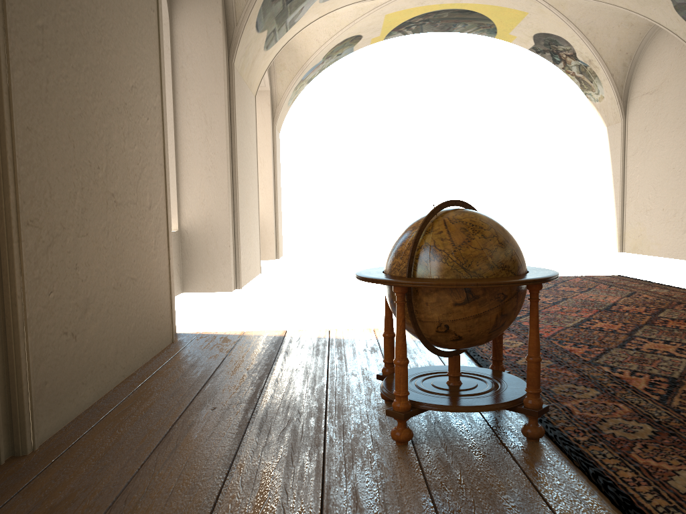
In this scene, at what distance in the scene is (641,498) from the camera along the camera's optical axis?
2738mm

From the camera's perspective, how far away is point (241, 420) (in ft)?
13.0

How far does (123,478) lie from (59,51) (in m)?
2.79

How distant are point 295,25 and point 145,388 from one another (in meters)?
11.3

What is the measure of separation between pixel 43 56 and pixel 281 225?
1661 centimetres

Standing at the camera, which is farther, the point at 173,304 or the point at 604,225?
the point at 604,225

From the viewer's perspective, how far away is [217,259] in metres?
10.8

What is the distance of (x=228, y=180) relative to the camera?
10764mm

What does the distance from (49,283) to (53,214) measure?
45cm

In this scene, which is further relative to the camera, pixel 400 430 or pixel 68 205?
pixel 68 205

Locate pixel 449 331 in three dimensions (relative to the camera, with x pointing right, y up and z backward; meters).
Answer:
(0.63, -0.37, -3.52)

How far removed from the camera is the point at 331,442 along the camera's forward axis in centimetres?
356

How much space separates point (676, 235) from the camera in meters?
16.2

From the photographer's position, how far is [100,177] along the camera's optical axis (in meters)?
4.61

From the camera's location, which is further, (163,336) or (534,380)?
(163,336)

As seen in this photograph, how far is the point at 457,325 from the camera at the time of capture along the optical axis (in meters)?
3.48

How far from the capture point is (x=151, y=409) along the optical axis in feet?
13.9

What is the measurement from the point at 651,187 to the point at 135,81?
639 inches

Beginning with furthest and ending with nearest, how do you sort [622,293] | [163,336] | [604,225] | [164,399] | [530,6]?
[604,225], [530,6], [622,293], [163,336], [164,399]

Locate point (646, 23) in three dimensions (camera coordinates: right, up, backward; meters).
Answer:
(8.57, 6.93, -16.78)

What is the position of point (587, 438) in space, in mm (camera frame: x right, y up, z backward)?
(1431, -993, -3470)

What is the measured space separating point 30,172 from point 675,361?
5.26 meters

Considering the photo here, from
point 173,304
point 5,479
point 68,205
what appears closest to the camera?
point 5,479
